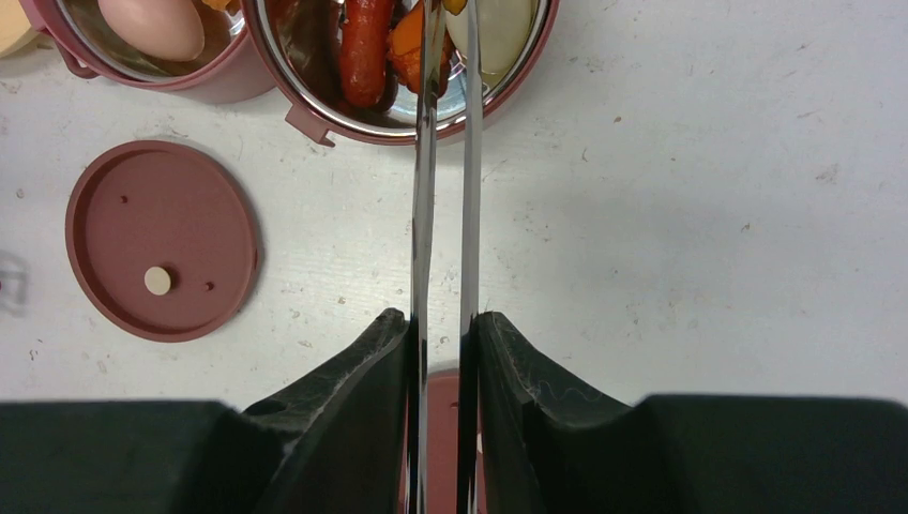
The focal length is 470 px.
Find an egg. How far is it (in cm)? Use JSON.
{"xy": [159, 26], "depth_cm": 27.1}
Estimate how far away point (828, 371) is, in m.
0.30
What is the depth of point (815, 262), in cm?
29.1
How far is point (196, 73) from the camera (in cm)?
25.0
